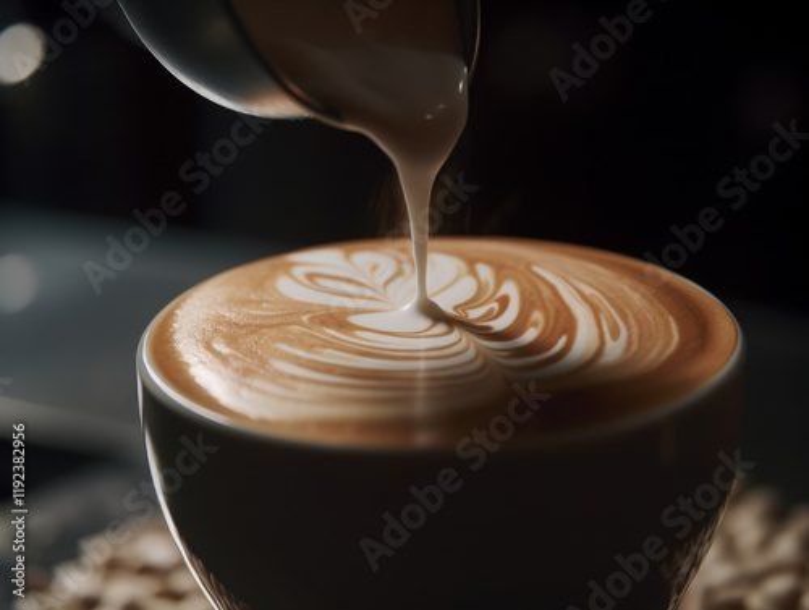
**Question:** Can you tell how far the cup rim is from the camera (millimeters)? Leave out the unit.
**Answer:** 231

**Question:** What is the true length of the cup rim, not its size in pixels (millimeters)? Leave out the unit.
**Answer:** 97

